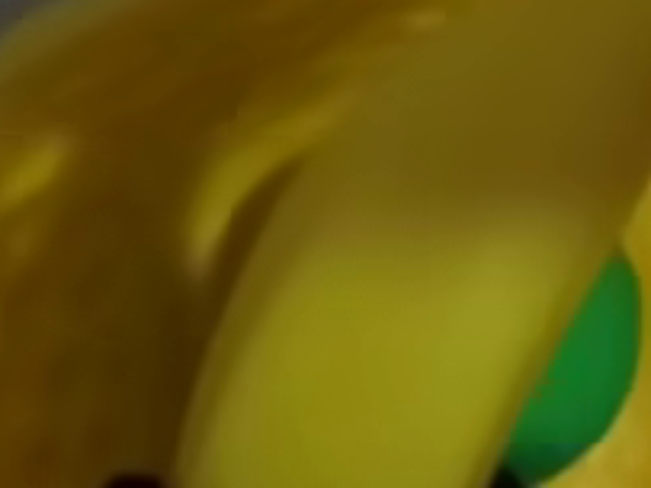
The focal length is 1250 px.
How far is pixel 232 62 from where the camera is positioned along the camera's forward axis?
0.188 m

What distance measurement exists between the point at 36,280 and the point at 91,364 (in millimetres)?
20

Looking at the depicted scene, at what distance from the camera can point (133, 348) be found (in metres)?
0.206

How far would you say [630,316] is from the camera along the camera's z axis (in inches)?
9.28

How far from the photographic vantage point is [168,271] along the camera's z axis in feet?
0.689

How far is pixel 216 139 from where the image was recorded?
203mm

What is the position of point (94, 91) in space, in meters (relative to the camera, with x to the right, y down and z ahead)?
(-0.033, -0.022, 0.176)

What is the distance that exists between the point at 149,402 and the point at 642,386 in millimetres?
109

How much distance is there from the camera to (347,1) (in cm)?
18.1

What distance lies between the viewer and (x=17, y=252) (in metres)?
0.181

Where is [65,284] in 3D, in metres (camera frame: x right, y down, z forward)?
(-0.040, 0.006, 0.190)

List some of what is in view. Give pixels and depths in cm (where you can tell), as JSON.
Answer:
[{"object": "pear", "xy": [601, 370], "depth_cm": 22.9}, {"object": "banana", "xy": [437, 290]}]

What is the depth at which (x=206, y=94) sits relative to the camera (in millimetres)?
192
